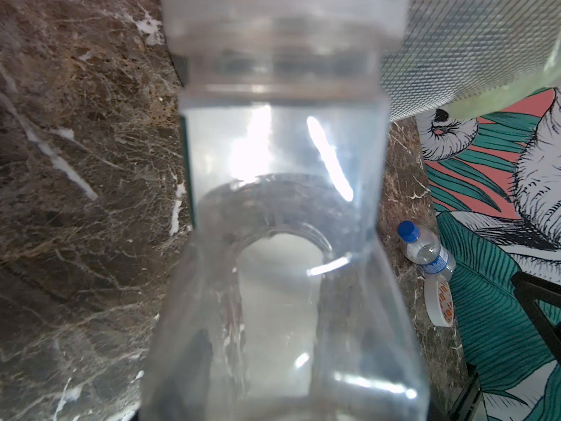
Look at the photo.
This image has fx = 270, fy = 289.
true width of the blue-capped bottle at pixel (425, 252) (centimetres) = 5.7
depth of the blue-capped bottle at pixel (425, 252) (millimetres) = 465
